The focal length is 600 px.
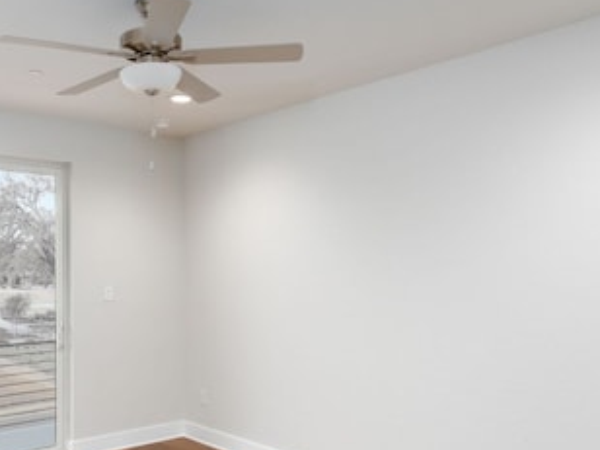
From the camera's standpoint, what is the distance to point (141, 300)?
498 centimetres

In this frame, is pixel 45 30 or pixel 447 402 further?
pixel 447 402

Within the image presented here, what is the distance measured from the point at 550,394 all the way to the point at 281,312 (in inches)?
74.4

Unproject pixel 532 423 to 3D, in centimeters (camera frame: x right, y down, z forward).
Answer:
(117, 104, 332)

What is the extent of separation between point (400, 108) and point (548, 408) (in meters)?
1.90

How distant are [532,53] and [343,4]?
1.13 meters

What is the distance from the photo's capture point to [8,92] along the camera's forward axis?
3778 mm

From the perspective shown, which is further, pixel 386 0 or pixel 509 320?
pixel 509 320

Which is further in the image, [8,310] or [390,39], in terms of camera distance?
[8,310]

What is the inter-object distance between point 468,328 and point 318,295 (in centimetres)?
109

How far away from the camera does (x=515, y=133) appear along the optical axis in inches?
137

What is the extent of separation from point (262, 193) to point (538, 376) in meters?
2.31

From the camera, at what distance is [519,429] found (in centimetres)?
336

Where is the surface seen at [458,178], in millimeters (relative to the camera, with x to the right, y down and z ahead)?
(873, -255, 3691)

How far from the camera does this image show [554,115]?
11.0 ft

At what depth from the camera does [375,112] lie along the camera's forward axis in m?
4.07

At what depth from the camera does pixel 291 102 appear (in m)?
4.45

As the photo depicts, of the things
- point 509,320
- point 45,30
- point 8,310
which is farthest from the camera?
point 8,310

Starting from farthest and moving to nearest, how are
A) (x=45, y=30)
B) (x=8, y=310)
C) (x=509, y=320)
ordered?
(x=8, y=310) > (x=509, y=320) > (x=45, y=30)

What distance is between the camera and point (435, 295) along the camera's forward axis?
147 inches

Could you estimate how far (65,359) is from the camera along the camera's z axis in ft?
14.8

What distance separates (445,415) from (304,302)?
1.23 m

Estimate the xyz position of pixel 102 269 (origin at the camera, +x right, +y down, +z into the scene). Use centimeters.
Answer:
(-165, 37, 473)
